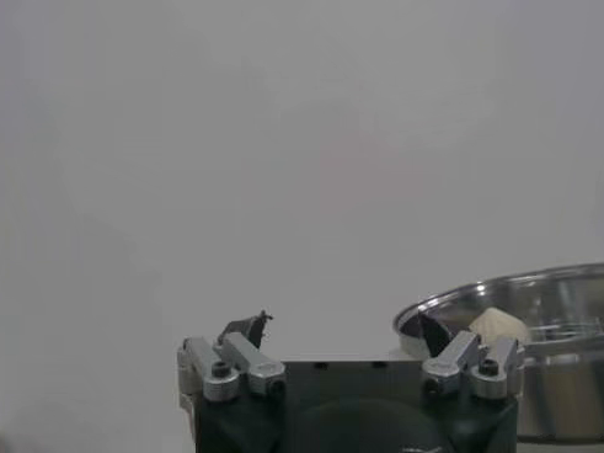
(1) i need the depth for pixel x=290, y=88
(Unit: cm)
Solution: 69.4
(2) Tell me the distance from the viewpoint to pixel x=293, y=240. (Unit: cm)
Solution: 69.3
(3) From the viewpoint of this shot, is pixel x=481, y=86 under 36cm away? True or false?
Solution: False.
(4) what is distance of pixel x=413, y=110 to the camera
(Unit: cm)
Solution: 71.0
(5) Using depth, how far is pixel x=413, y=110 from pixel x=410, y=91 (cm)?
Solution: 3.3
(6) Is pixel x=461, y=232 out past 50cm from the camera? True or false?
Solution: True.
